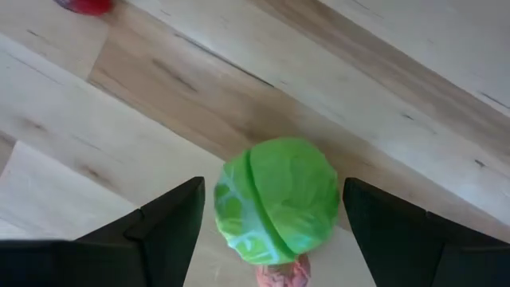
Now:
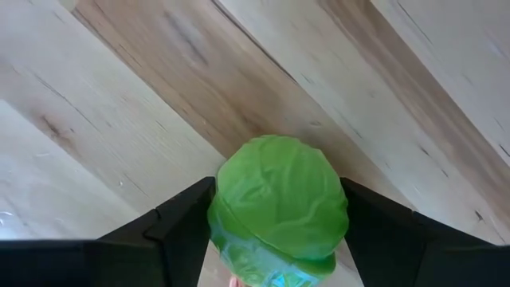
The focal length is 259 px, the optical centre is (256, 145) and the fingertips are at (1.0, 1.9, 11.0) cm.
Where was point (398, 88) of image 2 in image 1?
[367, 68]
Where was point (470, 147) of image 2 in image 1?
[452, 102]
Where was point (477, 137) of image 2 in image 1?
[456, 91]
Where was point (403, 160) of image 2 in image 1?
[390, 130]
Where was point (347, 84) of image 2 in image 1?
[320, 77]
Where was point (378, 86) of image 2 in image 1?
[348, 71]
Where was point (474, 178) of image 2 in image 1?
[465, 130]
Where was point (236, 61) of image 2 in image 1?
[220, 84]
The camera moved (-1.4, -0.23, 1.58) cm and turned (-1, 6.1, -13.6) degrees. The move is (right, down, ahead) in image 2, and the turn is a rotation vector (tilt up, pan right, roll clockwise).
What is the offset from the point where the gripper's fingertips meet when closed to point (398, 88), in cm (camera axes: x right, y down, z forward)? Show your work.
Match in image 1: (367, 68)
Lens distortion: small
Without the rotation = (367, 68) rotated by (1, -6.1, 13.6) degrees = (351, 91)
Disparity in x = 351 - 398 = -47 px
Pixels from centre = 351 - 256 = 95 px
Depth = (focal length * move right - pixels from centre * move ahead) / disparity = (259 * (-1.4) - 95 * 1.58) / (-47) = (-362.6 - 150.1) / (-47) = -512.7 / (-47) = 10.9 cm
Right of the camera = (x - centre x) * depth / focal length = (398 - 256) * 10.9 / 259 = 6.0 cm
Down from the camera = (y - centre y) * depth / focal length = (88 - 145) * 10.9 / 259 = -2.4 cm
Offset = (right, down, depth) - fingertips = (6.0, -2.4, 10.9) - (1.0, 1.9, 11.0) = (5.0, -4.3, -0.1) cm
Would closing now pinch that exact spot? no
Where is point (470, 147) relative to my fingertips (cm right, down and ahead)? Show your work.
Match in image 1: (452, 102)
Lens distortion: small
Without the rotation = (452, 102) rotated by (1, -6.1, 13.6) degrees = (417, 142)
Disparity in x = 417 - 470 = -53 px
Pixels from centre = 417 - 256 = 161 px
Depth = (focal length * move right - pixels from centre * move ahead) / disparity = (259 * (-1.4) - 161 * 1.58) / (-53) = (-362.6 - 254.38) / (-53) = -616.98 / (-53) = 11.6 cm
Right of the camera = (x - centre x) * depth / focal length = (470 - 256) * 11.6 / 259 = 9.6 cm
Down from the camera = (y - centre y) * depth / focal length = (147 - 145) * 11.6 / 259 = 0.1 cm
Offset = (right, down, depth) - fingertips = (9.6, 0.1, 11.6) - (1.0, 1.9, 11.0) = (8.6, -1.8, 0.6) cm
Would closing now pinch that exact spot? no
